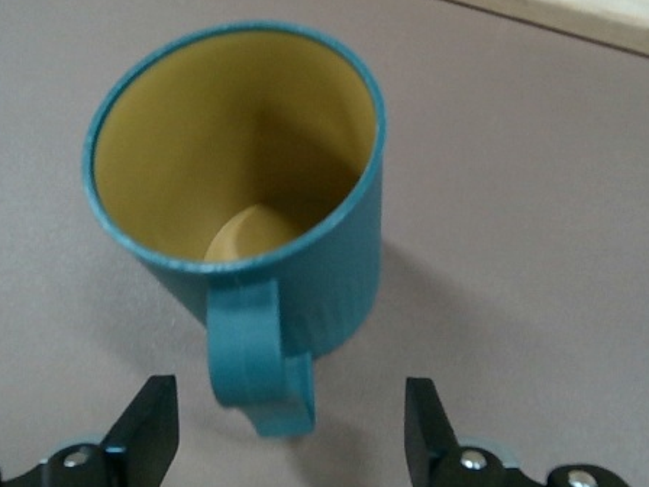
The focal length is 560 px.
Operator: For the log: distance between the spot at column 387, row 244 and the spot at column 568, row 86, in inches? No need to be exact.
Robot: About 5 inches, straight-line.
Operator: Say which is more distant from the camera: the spot at column 568, row 86 or the spot at column 520, row 457.
Robot: I think the spot at column 568, row 86.
Operator: From the camera, how far is the spot at column 262, row 222, in inches? No need to be exact.
Robot: That's 10 inches.
Operator: Compute the norm of the vector from the spot at column 294, row 136 to the spot at column 262, row 222. I need it in inches. No need to be exact.
Robot: I'd say 2 inches.
Operator: Looking at this photo, is the spot at column 110, row 141 farther from the camera than the spot at column 509, row 239?
Robot: no
Operator: Tell me the distance from the viewpoint to the spot at column 294, row 136. I need it in inches. No need to be exact.
Robot: Close to 8 inches.
